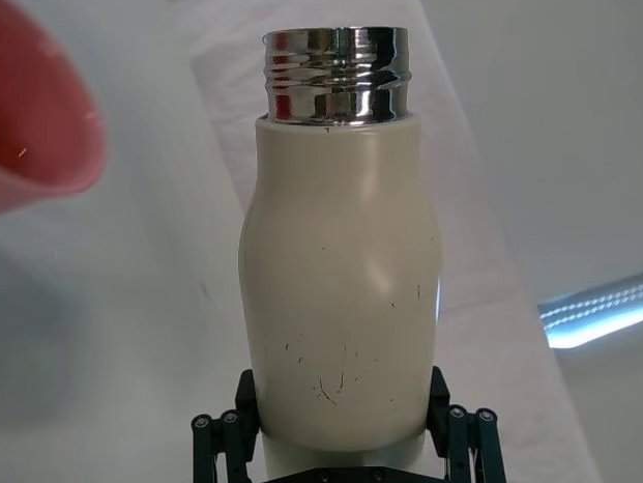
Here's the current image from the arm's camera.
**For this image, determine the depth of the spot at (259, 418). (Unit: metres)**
0.154

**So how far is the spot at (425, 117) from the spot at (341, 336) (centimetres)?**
47.4

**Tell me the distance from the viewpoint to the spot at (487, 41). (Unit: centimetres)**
62.0

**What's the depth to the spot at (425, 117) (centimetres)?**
53.3

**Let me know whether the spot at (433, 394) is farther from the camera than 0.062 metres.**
Yes

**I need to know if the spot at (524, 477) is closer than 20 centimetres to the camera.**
No

